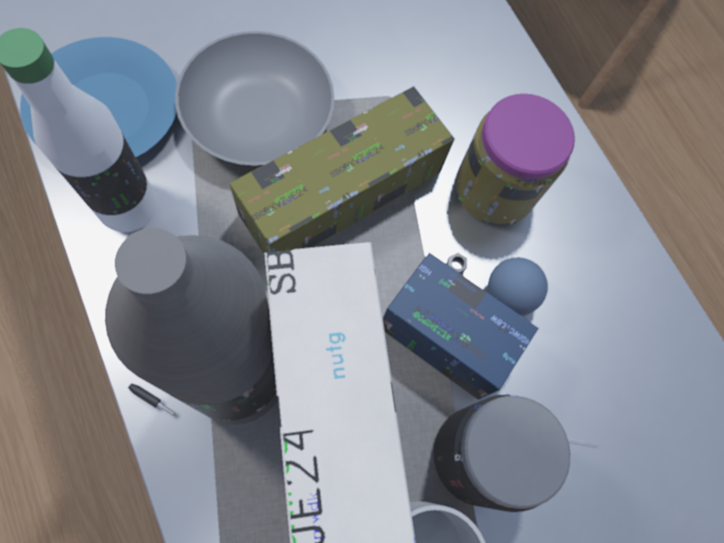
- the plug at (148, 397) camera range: 529 millimeters
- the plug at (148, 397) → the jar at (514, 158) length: 385 millimeters
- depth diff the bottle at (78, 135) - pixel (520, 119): -90 millimeters
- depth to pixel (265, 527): 510 millimeters
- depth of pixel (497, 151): 519 millimeters
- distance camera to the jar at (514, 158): 518 millimeters
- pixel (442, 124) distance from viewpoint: 573 millimeters
